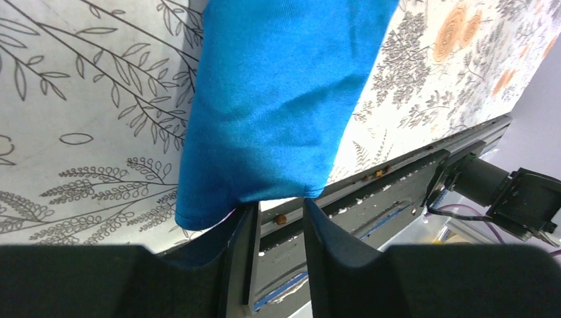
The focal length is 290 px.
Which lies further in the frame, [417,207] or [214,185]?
[417,207]

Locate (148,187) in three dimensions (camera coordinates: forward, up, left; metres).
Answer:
(0.110, -0.011, 0.050)

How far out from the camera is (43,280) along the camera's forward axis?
1.25 inches

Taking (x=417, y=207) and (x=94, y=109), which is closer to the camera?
(x=94, y=109)

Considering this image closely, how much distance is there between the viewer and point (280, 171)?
12.8cm

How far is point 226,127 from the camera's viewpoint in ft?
0.344

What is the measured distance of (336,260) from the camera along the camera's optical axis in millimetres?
62

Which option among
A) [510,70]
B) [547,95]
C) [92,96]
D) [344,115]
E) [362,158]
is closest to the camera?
[92,96]

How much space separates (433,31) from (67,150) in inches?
8.64

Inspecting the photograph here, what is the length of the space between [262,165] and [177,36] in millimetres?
57

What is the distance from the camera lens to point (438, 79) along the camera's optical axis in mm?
246

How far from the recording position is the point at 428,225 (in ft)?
1.885

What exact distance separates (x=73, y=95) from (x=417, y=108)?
24.2 centimetres

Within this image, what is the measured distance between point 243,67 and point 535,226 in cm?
43.6

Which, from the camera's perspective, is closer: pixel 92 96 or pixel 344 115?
pixel 92 96

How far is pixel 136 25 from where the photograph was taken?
0.081 meters

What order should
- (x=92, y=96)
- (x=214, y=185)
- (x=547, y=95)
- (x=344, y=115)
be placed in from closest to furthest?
(x=92, y=96) → (x=214, y=185) → (x=344, y=115) → (x=547, y=95)

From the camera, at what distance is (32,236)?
9.1 cm

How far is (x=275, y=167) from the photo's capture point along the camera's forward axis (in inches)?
4.94

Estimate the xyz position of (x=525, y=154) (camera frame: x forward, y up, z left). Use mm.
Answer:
(646, 9, -558)

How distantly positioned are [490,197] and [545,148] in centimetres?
35.3

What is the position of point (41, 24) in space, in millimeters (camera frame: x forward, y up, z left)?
(69, 32, 56)

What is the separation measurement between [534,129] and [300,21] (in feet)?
2.496
